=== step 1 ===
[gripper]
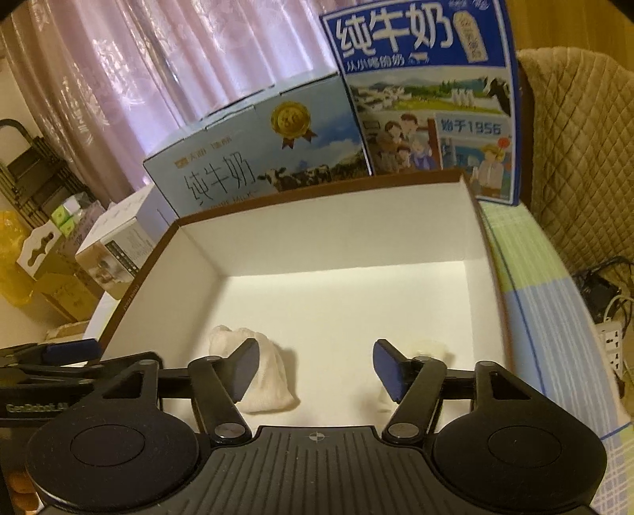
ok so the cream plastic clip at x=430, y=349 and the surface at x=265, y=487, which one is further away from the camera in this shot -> the cream plastic clip at x=430, y=349
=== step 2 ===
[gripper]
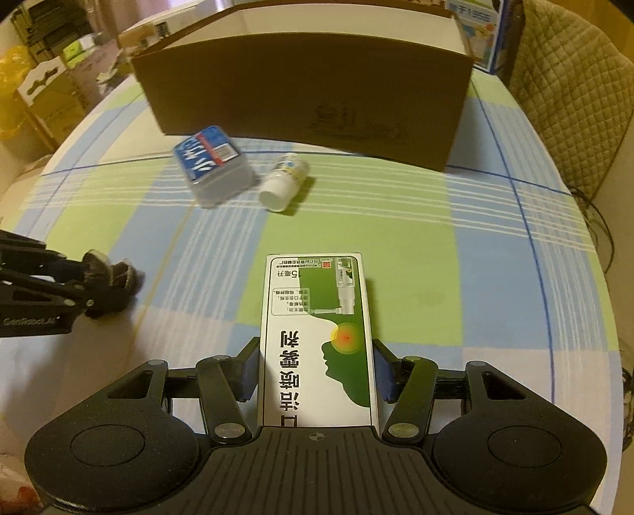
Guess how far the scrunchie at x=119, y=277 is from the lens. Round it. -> 19 cm
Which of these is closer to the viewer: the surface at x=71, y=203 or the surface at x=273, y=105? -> the surface at x=273, y=105
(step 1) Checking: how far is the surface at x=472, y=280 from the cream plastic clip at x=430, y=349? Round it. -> 7 cm
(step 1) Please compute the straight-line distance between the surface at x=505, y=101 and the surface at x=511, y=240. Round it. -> 16 cm
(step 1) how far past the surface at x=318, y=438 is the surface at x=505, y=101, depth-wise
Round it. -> 18 cm
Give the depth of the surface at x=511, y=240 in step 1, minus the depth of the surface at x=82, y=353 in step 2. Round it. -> 12 cm
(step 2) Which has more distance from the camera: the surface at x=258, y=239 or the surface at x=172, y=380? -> the surface at x=258, y=239
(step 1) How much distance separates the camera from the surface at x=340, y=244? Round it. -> 32 cm
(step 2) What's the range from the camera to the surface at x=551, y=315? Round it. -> 17 cm
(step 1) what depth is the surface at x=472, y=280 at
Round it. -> 24 cm
